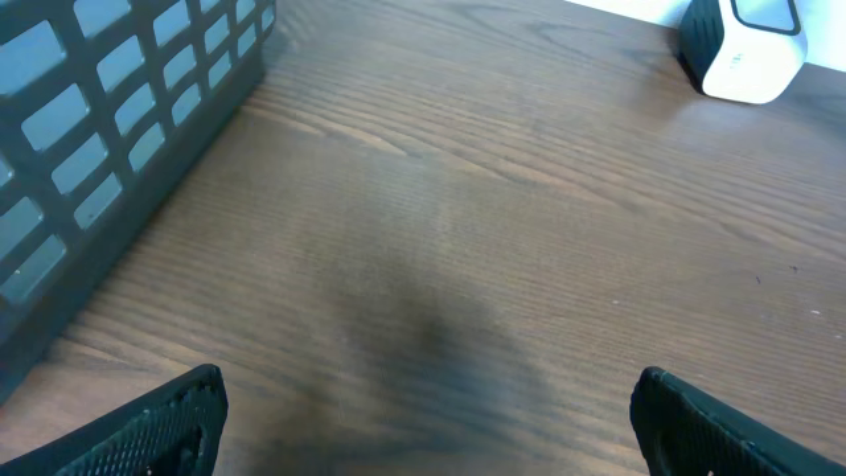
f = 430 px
Query: does the gripper need to shift right to line up with the tall grey plastic basket at (130,73)
Result: No
Query: how far do the fingers have to go forward to get to the tall grey plastic basket at (130,73)
Result: About 11.3cm
Query: Gripper-frame vertical error to the tall grey plastic basket at (130,73)?
Result: 5.7cm up
